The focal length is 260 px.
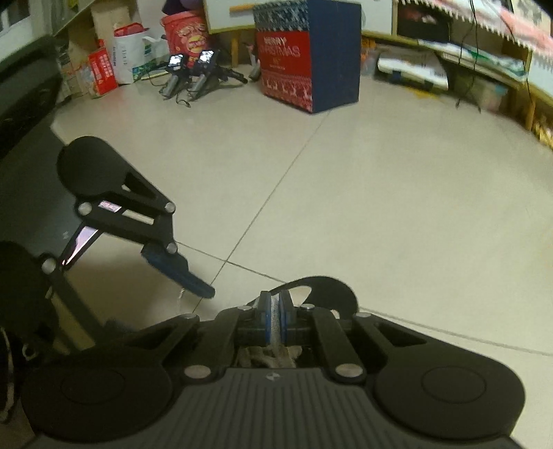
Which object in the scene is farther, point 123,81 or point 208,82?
point 123,81

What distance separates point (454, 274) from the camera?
0.277m

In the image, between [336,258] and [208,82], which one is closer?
[336,258]

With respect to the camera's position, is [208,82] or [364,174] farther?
[208,82]

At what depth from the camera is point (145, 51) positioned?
44.45 inches

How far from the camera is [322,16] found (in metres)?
0.406

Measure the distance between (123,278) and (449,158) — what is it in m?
0.647

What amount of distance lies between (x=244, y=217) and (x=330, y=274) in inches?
5.90

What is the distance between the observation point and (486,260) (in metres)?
0.282

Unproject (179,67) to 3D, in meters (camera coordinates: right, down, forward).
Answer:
(-0.347, -0.614, 0.749)

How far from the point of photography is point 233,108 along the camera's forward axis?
0.653 m

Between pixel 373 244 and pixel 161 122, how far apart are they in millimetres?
670

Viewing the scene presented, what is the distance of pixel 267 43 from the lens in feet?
1.733

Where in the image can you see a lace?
[275, 323]

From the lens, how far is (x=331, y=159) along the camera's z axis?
0.452 m

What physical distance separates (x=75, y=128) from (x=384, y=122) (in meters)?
1.250

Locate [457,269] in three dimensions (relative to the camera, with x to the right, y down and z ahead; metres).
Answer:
(0.247, 0.046, 0.281)

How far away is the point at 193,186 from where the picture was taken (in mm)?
431
